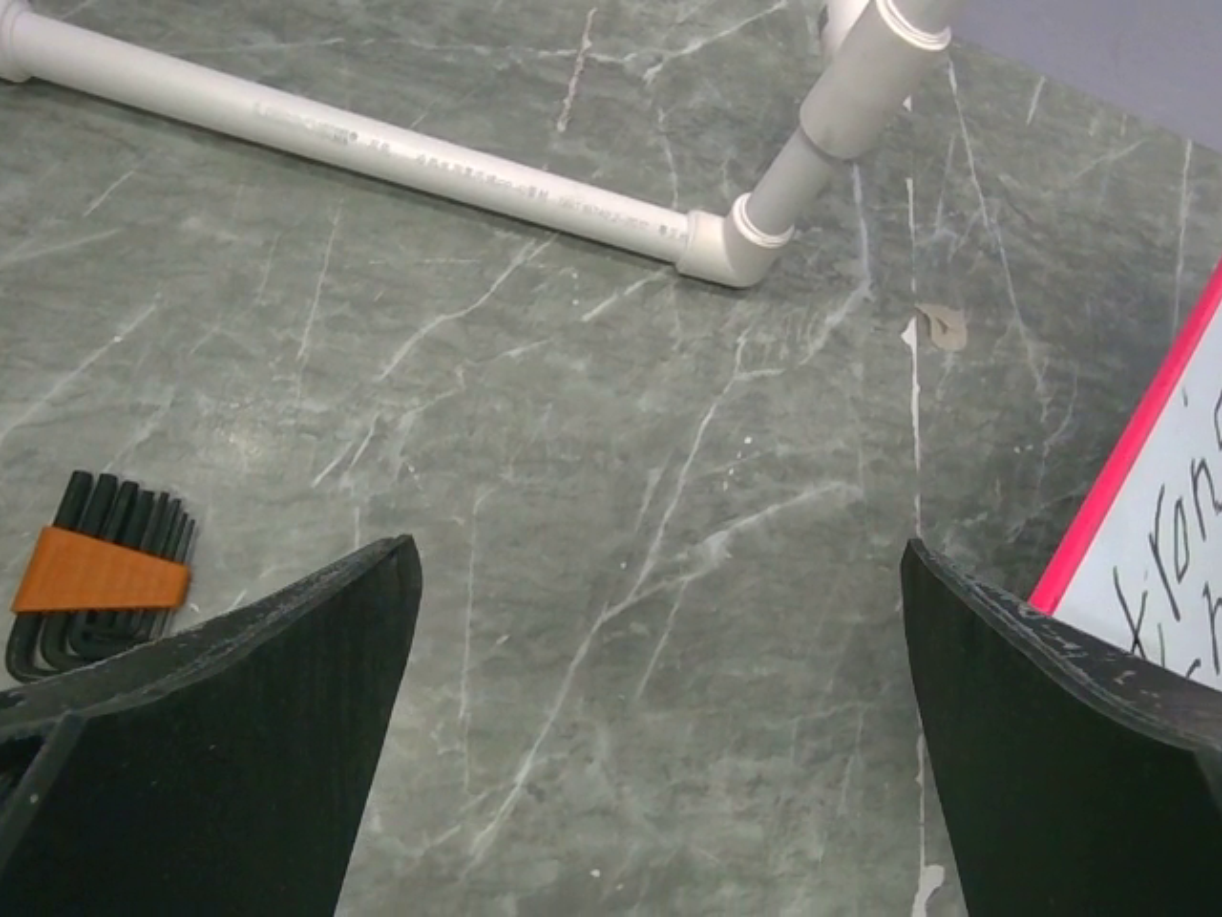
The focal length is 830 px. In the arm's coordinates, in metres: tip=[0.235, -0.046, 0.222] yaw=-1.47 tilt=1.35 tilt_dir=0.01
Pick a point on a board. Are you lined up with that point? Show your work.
Board: at (1203, 572)
Going straight down, the gripper lands at: (488, 719)
Gap right in the picture ≈ 0.226 m
Gap up in the picture ≈ 0.044 m
Picture right, in the arm's axes = (cos(yaw), sin(yaw)) = (cos(-1.47), sin(-1.47)) = (0.101, -0.995)
Picture up, in the arm's axes = (-sin(yaw), cos(yaw)) = (0.995, 0.101)
Move = gap right × picture right + gap up × picture up = 0.226 × (0.101, -0.995) + 0.044 × (0.995, 0.101) = (0.067, -0.220) m
Goal = tip + move = (0.235, -0.046) + (0.067, -0.220) = (0.302, -0.266) m
Distance to move = √(0.067² + (-0.220)²) = 0.230 m
Lined up (within 0.02 m)? 0.230 ≥ 0.02, so no
